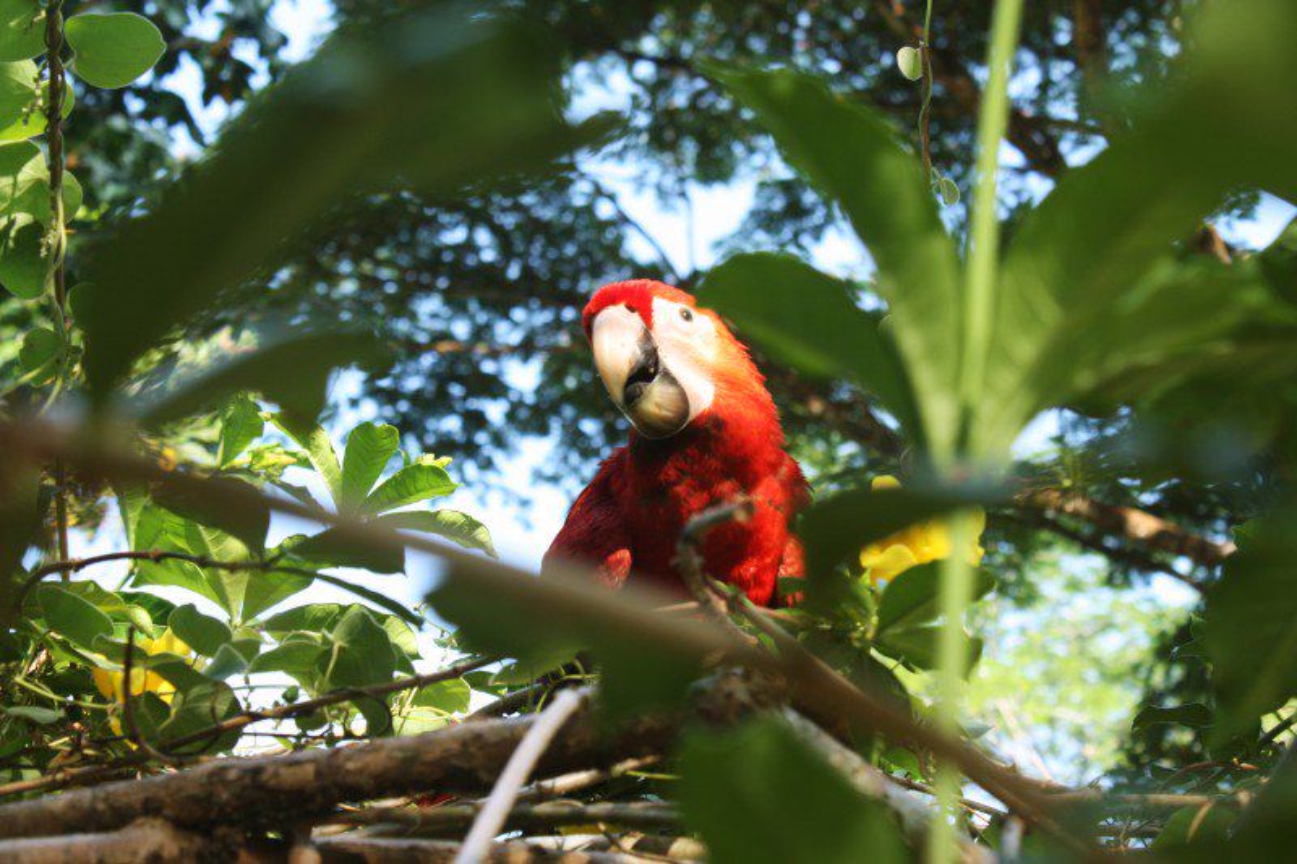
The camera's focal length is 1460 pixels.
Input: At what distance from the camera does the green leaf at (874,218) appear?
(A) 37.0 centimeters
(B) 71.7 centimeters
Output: A
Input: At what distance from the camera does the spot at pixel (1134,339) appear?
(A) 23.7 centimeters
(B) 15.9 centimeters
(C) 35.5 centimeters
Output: C
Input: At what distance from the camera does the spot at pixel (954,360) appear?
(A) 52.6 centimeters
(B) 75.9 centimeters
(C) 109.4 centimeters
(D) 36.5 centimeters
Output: D
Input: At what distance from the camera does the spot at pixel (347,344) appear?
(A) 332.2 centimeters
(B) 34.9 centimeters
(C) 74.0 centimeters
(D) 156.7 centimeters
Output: B
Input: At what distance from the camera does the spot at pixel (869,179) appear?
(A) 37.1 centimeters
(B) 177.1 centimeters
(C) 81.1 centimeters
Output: A
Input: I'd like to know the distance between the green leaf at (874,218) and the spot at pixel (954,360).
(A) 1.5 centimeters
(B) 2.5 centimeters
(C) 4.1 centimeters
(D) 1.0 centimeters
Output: C
